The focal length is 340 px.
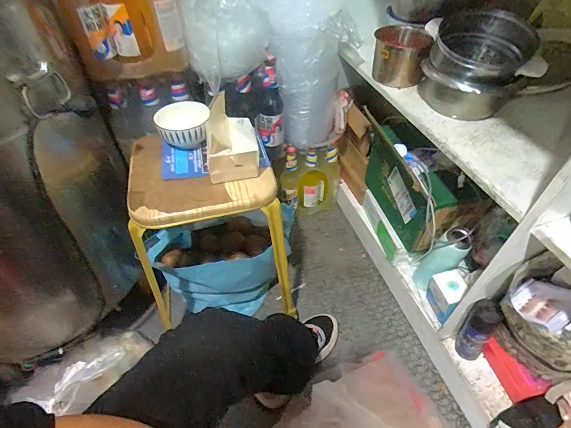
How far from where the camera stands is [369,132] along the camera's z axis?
974 mm

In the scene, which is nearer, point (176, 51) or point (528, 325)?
point (528, 325)

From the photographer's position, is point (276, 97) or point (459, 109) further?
point (276, 97)

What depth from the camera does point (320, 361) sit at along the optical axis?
825mm

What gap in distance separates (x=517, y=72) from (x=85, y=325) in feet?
3.332

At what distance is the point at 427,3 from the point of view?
2.678ft

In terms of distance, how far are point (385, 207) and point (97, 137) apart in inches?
27.81

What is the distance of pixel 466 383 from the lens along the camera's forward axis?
0.742 meters

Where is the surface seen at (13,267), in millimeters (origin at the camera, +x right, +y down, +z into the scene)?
(-512, 101, 638)

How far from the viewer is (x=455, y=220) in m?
0.788

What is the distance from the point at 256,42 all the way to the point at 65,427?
0.736 m

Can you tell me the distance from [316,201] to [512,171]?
0.661 meters

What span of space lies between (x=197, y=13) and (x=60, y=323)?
2.269 feet

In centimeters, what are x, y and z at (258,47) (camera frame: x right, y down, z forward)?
(-6.1, -36.9, 75.4)

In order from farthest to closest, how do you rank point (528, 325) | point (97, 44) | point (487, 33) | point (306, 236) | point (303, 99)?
point (306, 236)
point (303, 99)
point (487, 33)
point (97, 44)
point (528, 325)

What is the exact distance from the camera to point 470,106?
0.687 m

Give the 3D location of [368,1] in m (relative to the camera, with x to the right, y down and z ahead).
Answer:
(0.201, -0.516, 0.824)

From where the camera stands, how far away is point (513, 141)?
0.654 metres

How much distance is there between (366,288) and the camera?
1006 mm

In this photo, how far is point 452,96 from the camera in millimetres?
697

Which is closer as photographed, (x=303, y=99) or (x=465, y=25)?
(x=465, y=25)

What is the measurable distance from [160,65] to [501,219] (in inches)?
31.68

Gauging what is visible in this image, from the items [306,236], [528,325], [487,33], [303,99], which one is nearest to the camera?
[528,325]
